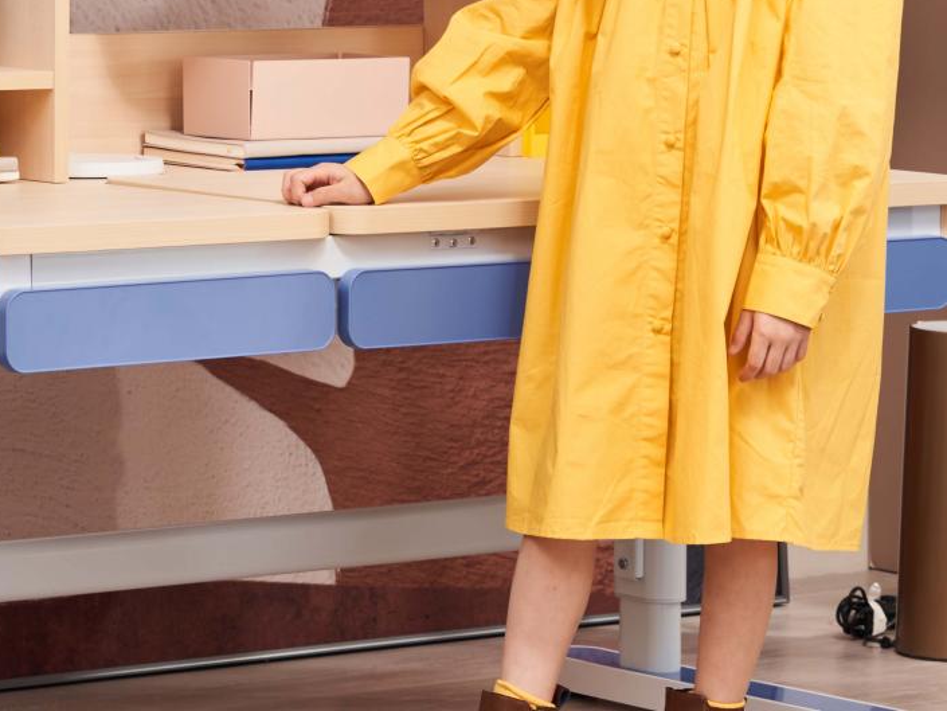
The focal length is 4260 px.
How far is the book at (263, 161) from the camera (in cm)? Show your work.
Endpoints: (146, 154), (346, 161)
Real size ≈ 20.6 cm
Size in pixels = sqrt((346 - 146)^2 + (161 - 154)^2) = 200 px
Distance from the camera = focal length * real size / size in pixels = 4260 * 20.6 / 200 = 438.8 cm
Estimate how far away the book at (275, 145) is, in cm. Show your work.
Endpoints: (142, 144), (366, 148)
Real size ≈ 23.2 cm
Size in pixels = sqrt((366 - 142)^2 + (148 - 144)^2) = 224 px
Distance from the camera = focal length * real size / size in pixels = 4260 * 23.2 / 224 = 441.2 cm
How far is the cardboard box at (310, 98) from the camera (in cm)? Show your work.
Endpoints: (180, 98), (407, 98)
Real size ≈ 23.7 cm
Size in pixels = 407 - 180 = 227 px
Distance from the camera = focal length * real size / size in pixels = 4260 * 23.7 / 227 = 444.8 cm
